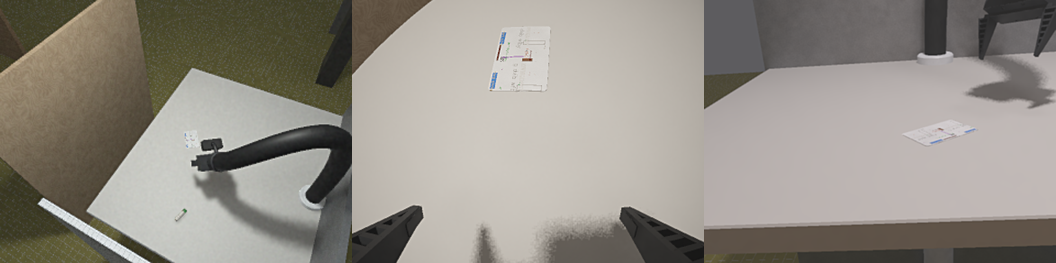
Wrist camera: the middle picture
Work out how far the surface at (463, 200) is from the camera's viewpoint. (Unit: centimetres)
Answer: 17.2 cm.
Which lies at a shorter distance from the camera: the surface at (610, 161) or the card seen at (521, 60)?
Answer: The surface at (610, 161).
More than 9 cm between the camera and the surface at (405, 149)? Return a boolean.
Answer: True
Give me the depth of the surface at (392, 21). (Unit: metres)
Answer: 0.521 m.
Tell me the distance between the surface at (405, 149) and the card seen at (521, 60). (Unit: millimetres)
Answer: 140 mm.
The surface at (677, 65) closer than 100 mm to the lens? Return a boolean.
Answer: False
